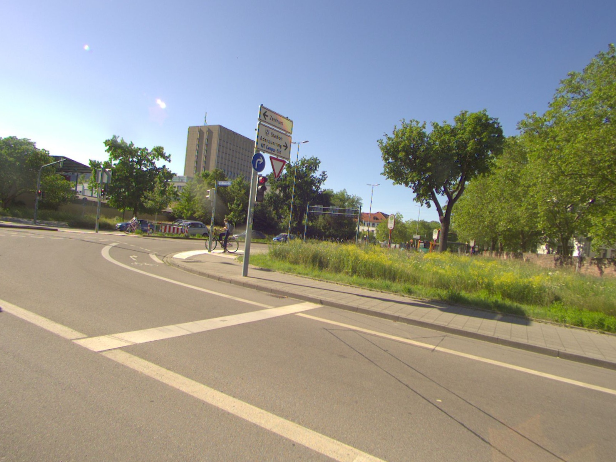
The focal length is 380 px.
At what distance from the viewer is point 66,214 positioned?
4438 cm

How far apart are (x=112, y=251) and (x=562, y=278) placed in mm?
17437

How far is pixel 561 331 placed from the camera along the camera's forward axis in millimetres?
9082

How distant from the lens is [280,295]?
33.6ft

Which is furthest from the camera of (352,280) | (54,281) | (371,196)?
(371,196)

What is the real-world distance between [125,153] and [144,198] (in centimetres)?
688

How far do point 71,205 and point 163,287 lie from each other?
55847 millimetres

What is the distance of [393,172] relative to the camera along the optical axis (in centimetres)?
2670

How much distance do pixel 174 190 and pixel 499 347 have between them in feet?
186

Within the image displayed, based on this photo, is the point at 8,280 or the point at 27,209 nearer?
the point at 8,280

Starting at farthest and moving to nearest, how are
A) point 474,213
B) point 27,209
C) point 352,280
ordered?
1. point 474,213
2. point 27,209
3. point 352,280

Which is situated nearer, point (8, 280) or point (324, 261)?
point (8, 280)

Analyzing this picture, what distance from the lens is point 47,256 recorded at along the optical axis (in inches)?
453

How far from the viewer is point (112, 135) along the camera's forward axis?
49.5m

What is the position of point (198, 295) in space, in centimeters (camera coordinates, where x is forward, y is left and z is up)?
(858, 253, -144)

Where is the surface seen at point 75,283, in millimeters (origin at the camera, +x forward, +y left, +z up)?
(7916, 5027, -1096)

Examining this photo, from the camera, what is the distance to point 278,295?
1026 centimetres

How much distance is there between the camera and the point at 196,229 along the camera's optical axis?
3659cm

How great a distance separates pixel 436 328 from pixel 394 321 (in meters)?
0.90

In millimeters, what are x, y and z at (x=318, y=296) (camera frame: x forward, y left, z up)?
(10136, -267, -1682)

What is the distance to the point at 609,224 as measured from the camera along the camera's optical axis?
29507 millimetres

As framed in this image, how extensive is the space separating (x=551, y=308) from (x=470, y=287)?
7.59ft

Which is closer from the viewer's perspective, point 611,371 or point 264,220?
point 611,371
